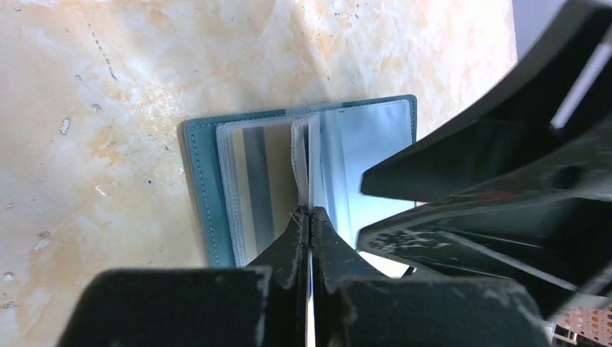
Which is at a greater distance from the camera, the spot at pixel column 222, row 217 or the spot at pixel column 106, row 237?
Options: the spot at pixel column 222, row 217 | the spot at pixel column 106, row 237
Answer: the spot at pixel column 222, row 217
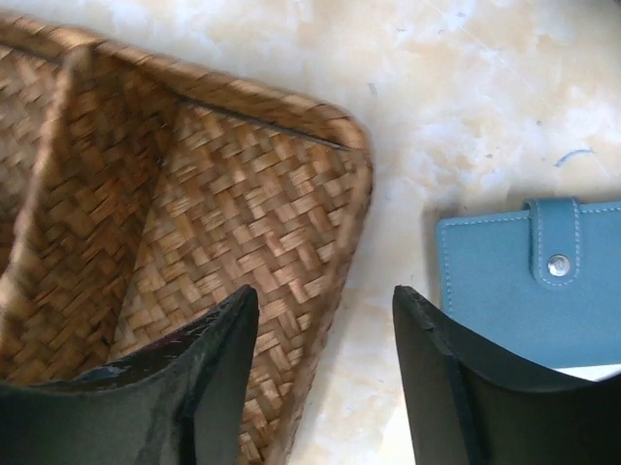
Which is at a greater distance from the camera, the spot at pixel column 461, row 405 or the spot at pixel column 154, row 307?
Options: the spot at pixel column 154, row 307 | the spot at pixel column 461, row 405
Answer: the spot at pixel column 154, row 307
